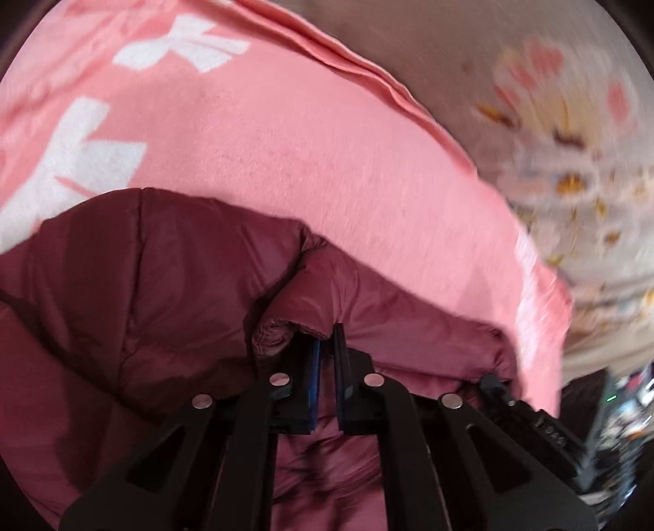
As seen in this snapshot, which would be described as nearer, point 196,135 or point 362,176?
point 196,135

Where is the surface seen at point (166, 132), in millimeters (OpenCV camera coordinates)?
(-92, -76, 108)

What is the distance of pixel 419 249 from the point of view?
18.6 centimetres

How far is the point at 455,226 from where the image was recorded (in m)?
0.217

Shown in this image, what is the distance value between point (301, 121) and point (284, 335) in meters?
0.143

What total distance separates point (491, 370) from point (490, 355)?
18 millimetres

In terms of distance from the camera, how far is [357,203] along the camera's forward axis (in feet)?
0.541

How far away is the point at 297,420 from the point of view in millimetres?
63

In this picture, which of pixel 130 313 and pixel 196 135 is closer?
pixel 130 313

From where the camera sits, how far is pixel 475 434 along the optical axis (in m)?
0.050

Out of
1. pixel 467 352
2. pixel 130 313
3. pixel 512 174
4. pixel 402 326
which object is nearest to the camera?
pixel 130 313

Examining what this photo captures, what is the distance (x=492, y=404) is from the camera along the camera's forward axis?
0.524ft

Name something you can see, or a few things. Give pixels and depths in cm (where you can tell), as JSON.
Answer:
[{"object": "pink blanket", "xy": [286, 155], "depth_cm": 14.6}, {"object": "maroon puffer jacket", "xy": [135, 294], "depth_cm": 7.5}, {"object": "pale floral bedsheet", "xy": [572, 123]}]

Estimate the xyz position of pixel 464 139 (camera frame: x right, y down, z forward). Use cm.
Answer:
(17.3, -15.6, 25.1)

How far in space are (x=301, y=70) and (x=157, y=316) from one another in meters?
0.213

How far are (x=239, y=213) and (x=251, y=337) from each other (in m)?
0.056

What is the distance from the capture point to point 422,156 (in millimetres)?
221

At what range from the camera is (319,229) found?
14.7cm
